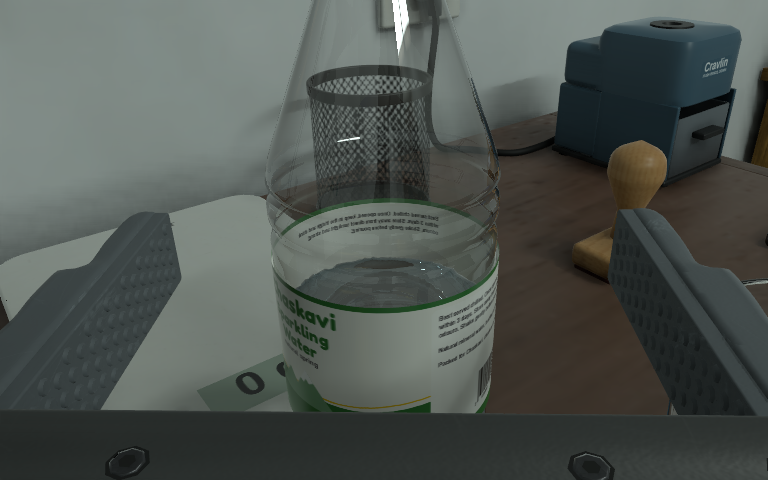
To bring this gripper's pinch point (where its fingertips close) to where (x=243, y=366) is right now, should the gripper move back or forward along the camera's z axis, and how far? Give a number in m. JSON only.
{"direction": "forward", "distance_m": 0.122}

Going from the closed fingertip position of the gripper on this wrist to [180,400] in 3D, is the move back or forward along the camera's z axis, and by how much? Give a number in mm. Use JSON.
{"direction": "forward", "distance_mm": 103}

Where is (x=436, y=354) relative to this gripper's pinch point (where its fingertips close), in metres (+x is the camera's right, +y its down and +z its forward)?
(0.012, 0.028, 0.002)

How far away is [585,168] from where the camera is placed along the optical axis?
53.0 cm

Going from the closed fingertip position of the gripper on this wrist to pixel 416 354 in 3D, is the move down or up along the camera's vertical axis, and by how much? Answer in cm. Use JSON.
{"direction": "down", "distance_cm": 2.8}

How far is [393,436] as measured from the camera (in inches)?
2.88

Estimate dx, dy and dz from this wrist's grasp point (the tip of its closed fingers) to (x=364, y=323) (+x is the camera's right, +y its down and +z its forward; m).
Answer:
(-0.006, 0.019, -0.005)

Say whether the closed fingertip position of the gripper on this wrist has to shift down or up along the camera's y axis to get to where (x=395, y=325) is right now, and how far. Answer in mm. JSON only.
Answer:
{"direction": "down", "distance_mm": 20}

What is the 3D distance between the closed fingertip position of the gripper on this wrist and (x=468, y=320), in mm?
29

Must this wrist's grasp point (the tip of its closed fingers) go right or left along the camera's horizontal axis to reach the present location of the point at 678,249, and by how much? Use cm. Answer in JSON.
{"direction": "right", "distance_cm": 6.1}

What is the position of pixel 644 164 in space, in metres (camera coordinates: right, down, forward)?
(0.142, -0.041, 0.350)

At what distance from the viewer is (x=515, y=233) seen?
431 mm

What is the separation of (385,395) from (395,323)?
0.02m

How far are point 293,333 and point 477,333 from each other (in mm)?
50

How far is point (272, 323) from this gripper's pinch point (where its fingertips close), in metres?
0.17

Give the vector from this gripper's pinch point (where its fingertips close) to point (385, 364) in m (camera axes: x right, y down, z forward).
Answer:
(-0.001, 0.031, 0.000)

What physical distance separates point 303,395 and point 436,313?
50 mm

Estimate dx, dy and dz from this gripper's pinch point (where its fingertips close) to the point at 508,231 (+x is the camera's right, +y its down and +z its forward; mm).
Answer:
(83, -7, 270)

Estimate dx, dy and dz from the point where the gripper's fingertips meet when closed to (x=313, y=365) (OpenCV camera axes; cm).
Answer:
(-2.1, 3.2, 0.9)

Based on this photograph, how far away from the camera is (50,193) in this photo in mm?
421
